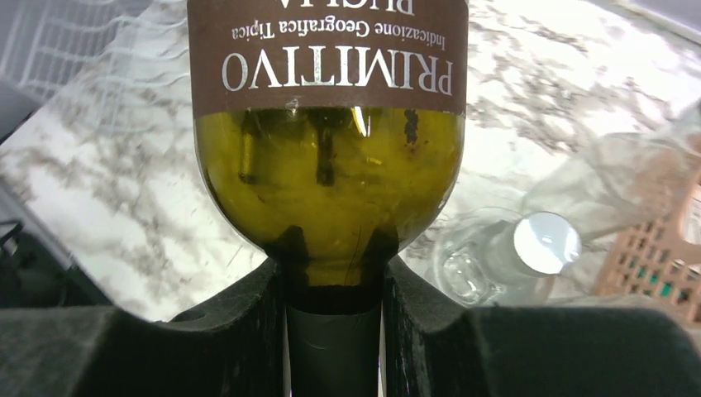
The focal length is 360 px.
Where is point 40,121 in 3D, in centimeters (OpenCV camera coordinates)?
(-46.2, -11.7, 52.4)

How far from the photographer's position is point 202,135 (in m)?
0.10

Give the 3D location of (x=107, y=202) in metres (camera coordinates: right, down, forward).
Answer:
(-0.326, 0.002, 0.474)

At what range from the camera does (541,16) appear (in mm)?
491

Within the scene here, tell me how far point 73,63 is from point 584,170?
69.8 cm

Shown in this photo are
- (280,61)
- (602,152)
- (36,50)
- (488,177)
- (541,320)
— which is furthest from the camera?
(36,50)

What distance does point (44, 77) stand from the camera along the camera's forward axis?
0.55 meters

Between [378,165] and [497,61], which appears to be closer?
[378,165]

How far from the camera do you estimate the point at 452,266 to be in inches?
15.62

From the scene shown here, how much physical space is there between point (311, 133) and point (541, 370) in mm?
64

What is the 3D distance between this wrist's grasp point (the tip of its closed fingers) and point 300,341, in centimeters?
4.8

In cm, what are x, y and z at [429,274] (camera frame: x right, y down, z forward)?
(8.7, 8.3, 40.8)

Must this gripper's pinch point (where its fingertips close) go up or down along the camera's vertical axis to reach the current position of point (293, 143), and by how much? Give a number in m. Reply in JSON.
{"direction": "up", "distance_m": 0.032}

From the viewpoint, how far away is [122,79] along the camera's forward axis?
1.736ft

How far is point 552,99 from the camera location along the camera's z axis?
454 millimetres

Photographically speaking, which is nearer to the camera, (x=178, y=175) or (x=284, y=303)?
(x=284, y=303)

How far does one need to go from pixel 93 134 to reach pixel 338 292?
55.8cm

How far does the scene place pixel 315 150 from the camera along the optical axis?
0.271 feet

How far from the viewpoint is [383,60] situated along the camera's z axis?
0.08 metres

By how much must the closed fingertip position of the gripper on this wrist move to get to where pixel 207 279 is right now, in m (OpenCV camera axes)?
(-0.170, 0.076, 0.283)

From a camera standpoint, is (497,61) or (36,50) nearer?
(497,61)

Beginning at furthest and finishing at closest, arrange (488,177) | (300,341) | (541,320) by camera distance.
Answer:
1. (488,177)
2. (300,341)
3. (541,320)

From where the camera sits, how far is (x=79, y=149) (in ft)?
1.65

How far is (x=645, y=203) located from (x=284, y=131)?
0.817ft

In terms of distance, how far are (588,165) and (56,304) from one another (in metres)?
0.57

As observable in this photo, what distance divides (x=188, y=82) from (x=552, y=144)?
1.638 ft

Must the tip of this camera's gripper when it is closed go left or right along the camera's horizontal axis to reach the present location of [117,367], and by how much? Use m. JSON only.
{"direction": "left", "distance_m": 0.020}
